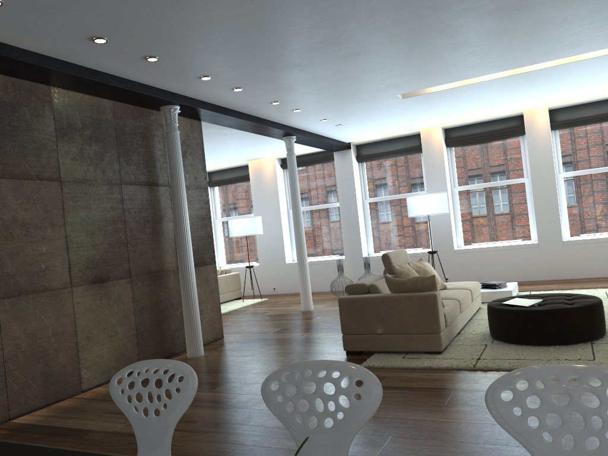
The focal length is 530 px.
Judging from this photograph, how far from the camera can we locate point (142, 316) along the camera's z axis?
5721 millimetres

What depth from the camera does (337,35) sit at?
4.70 meters

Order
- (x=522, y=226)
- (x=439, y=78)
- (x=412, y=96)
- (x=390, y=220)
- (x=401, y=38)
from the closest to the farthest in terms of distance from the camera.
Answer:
1. (x=401, y=38)
2. (x=439, y=78)
3. (x=412, y=96)
4. (x=522, y=226)
5. (x=390, y=220)

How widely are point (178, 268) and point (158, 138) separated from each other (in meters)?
1.57

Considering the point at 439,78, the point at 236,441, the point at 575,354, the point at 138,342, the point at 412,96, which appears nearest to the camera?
the point at 236,441

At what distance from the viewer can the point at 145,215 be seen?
5907 mm

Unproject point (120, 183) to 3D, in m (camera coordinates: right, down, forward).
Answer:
(-1.96, -0.47, 5.63)

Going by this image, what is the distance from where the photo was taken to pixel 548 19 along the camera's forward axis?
16.0 ft

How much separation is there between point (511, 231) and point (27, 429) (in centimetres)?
840

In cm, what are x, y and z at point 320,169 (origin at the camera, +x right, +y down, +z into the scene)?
(37, -127, 1148)

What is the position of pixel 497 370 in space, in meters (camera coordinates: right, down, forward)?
(1.57, 1.15, 4.25)

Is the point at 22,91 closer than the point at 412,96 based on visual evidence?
Yes

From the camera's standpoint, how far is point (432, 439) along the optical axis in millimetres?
3050

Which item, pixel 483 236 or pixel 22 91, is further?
pixel 483 236

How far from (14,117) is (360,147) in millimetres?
7393

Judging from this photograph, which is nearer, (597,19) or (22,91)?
(22,91)

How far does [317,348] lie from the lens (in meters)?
5.79

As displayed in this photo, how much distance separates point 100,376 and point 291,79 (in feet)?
12.1

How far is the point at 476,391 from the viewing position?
3.81m

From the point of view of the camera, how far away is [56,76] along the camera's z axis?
15.4ft

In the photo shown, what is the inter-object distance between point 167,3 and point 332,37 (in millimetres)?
1590

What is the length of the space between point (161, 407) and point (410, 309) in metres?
3.40

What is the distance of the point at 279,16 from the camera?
4.17 meters
